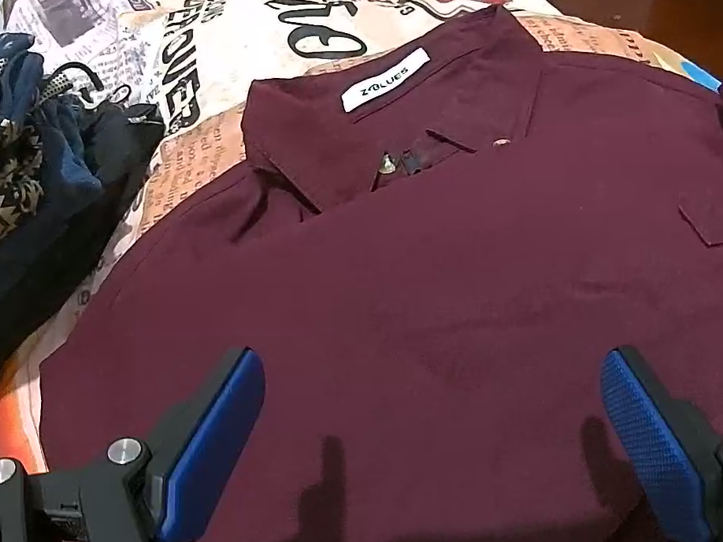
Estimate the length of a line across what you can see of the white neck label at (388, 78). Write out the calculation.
True size ≈ 6.4 cm
Opposite edges: (343, 103), (428, 56)
Size in pixels = √((428 - 343)² + (103 - 56)²) = 97 px
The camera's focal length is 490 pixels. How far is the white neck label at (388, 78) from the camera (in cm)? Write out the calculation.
Depth = focal length · true size / size in pixels = 490 · 6.4 / 97 = 32.3 cm
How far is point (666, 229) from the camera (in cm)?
20.0
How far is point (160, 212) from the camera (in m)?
0.284
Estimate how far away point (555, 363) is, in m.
0.169
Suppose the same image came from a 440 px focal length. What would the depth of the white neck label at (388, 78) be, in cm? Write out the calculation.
Depth = focal length · true size / size in pixels = 440 · 6.4 / 97 = 29.0 cm
